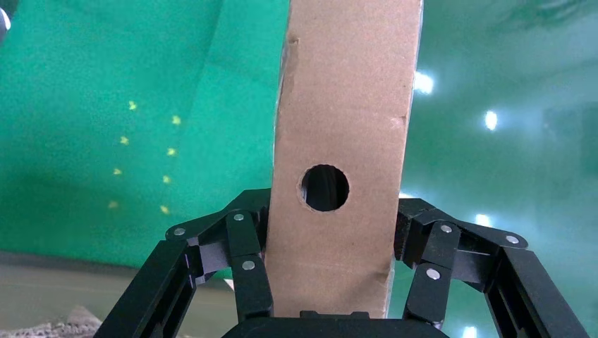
### what is distance of pixel (224, 192) to the camera
Use a full sentence.
The distance from the camera to pixel (224, 192) is 56.9 cm.

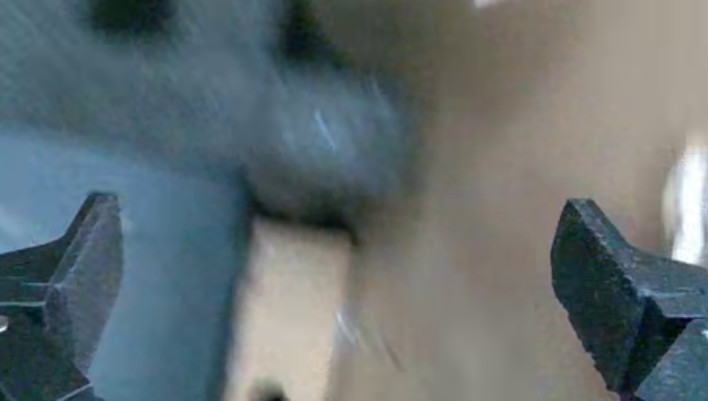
### what is distance of pixel (149, 272) to the camera
Use a full sentence.
The distance from the camera to pixel (149, 272) is 37.6 cm.

